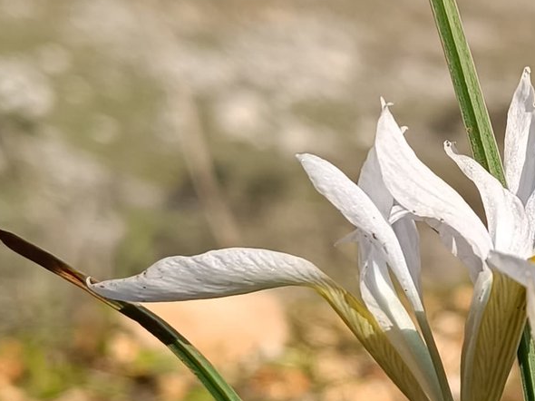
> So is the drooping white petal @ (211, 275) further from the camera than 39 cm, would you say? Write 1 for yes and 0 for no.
0
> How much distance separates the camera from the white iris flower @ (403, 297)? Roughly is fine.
20 cm
